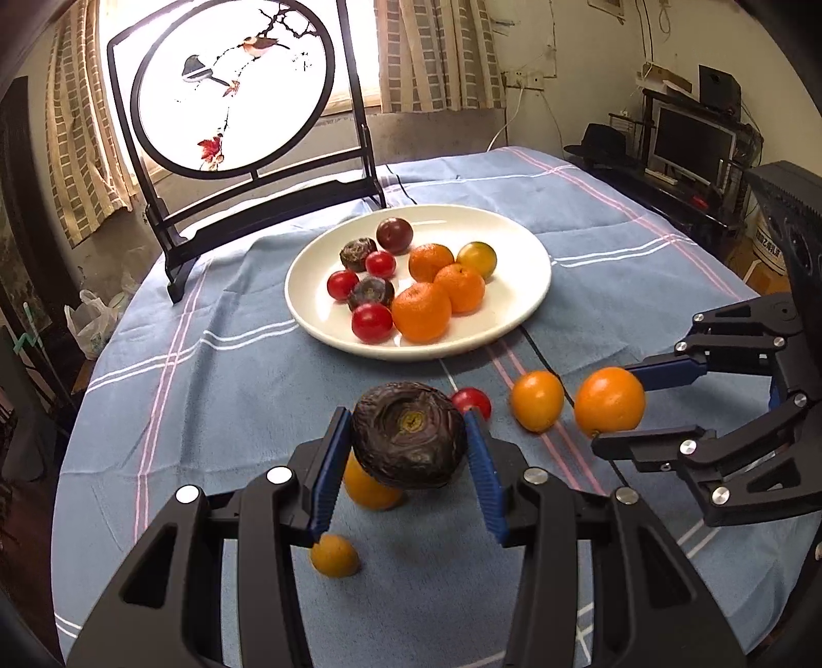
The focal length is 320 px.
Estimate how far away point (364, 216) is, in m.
0.376
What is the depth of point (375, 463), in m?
0.105
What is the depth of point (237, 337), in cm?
29.0
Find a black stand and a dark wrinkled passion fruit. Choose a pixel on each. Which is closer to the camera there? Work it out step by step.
Black stand: at (231, 93), depth ≈ 28.2 cm
Dark wrinkled passion fruit: at (408, 434), depth ≈ 10.9 cm
Depths: 10.9 < 28.2
Answer: dark wrinkled passion fruit
